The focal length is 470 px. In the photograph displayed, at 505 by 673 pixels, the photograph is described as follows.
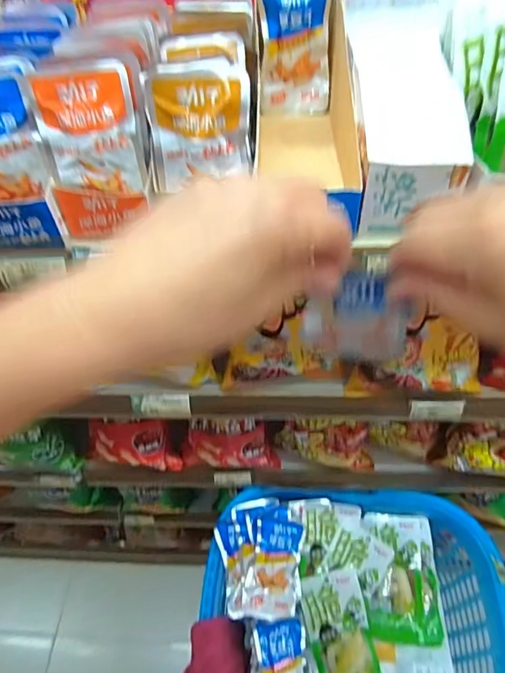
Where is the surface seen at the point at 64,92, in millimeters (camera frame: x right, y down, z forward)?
(-131, -169, 309)

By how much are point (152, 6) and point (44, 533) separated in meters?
1.175

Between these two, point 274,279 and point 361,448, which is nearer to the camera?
point 274,279

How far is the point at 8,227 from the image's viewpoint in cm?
36.0

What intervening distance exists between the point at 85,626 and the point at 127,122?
132.6 cm

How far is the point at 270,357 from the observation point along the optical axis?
507mm

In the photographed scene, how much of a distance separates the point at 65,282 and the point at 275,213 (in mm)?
84

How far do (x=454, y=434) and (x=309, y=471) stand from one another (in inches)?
8.93

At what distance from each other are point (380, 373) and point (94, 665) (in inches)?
46.17

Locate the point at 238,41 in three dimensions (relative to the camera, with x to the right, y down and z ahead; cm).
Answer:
(-1.1, -23.8, 35.8)

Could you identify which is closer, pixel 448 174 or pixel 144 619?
pixel 448 174

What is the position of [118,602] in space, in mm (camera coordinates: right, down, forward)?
(-351, 689, 1288)

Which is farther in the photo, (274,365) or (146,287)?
(274,365)

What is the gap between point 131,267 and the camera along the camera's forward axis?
17.5 cm

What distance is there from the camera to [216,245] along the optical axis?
175mm

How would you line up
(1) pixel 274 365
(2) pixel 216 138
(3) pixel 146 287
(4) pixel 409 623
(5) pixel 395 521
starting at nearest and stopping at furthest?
(3) pixel 146 287, (2) pixel 216 138, (1) pixel 274 365, (4) pixel 409 623, (5) pixel 395 521

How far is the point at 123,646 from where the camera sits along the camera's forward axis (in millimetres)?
1255

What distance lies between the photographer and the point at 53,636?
1223 millimetres

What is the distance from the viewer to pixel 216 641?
64.0 centimetres

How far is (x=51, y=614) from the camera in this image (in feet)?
4.062

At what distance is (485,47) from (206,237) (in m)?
0.288

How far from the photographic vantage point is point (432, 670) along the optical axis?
0.669 metres

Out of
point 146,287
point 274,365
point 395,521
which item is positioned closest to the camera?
point 146,287
